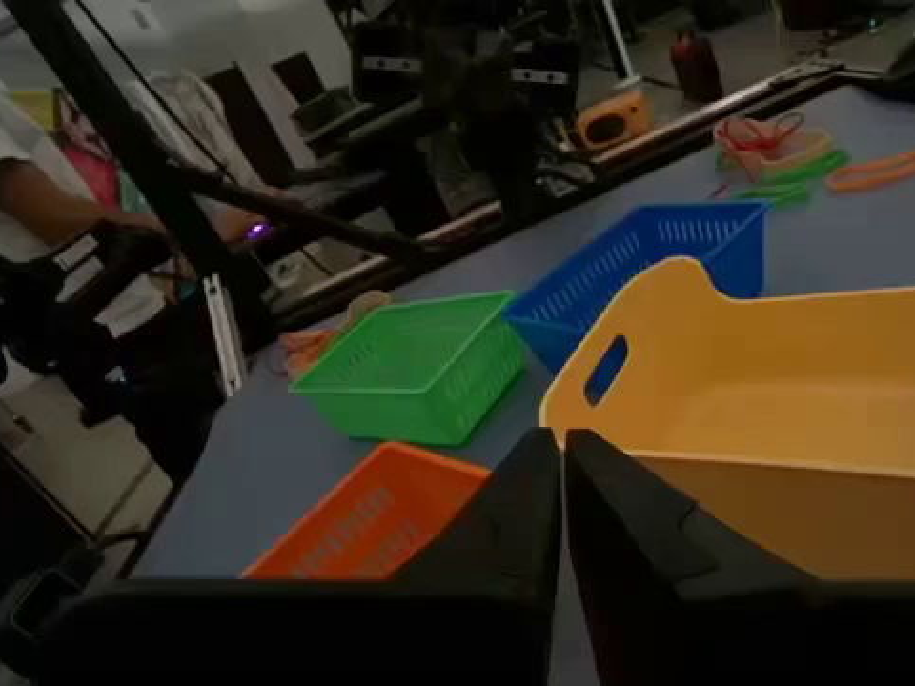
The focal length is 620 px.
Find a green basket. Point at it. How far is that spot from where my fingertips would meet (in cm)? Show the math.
Where the fingertips would meet: at (566, 450), depth ≈ 10.9 cm
Green basket: at (422, 401), depth ≈ 37.8 cm
Ahead = object depth − fingertip depth = 37.8 − 10.9 = 26.9 cm
Right of the fingertips ≈ -6.2 cm
Down from the fingertips ≈ 1.5 cm
Distance = √(ahead² + right² + down²) = √(26.9² + (-6.2)² + 1.5²) = 27.6 cm
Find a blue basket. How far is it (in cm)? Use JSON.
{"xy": [605, 269], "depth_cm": 45.1}
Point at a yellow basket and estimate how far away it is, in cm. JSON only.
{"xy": [875, 422], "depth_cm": 26.9}
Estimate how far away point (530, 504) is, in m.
0.074
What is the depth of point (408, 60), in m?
0.523
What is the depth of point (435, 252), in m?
0.731
